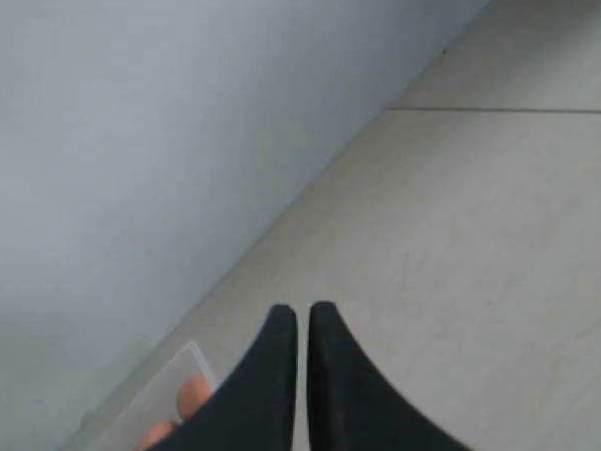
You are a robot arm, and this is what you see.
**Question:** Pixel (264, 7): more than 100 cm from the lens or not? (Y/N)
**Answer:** N

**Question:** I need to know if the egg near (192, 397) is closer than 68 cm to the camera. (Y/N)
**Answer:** Y

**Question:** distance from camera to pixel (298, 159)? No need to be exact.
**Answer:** 71 cm

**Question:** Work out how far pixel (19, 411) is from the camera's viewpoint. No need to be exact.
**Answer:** 64 cm

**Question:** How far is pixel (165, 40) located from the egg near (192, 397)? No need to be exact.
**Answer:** 41 cm

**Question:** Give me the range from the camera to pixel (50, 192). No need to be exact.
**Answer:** 59 cm

